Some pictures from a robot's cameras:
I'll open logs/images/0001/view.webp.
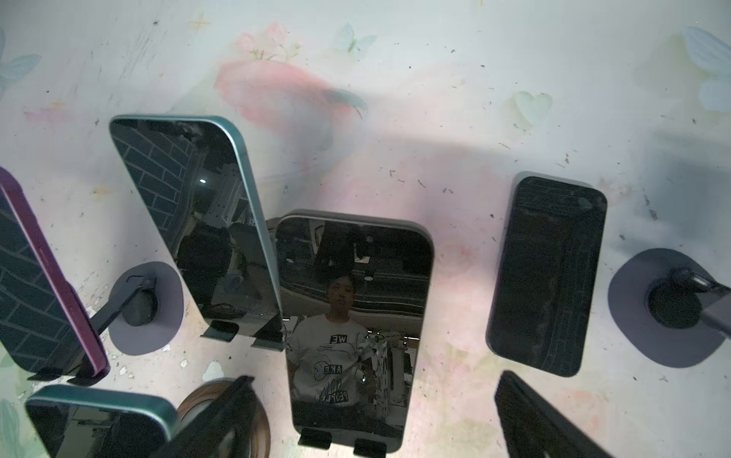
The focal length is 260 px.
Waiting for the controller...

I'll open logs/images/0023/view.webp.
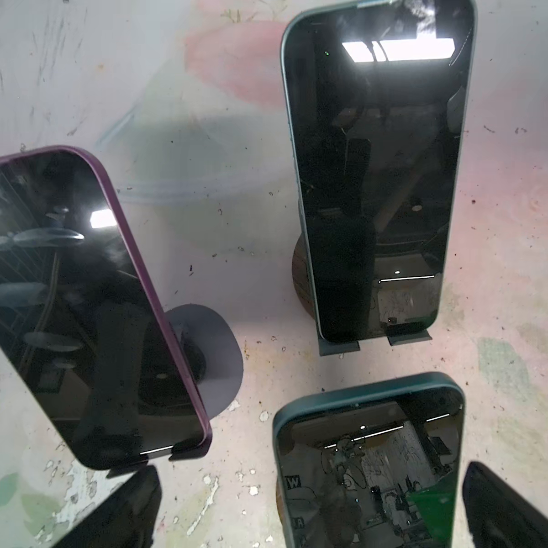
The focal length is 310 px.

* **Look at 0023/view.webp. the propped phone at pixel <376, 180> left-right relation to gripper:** right
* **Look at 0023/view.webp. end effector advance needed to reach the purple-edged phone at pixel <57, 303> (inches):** 2.3
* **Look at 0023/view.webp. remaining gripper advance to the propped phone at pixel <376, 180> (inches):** 3.3
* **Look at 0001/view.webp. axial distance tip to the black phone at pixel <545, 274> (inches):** 4.7
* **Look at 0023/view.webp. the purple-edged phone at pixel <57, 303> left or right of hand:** left
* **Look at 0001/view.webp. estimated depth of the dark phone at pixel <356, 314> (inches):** 5.0
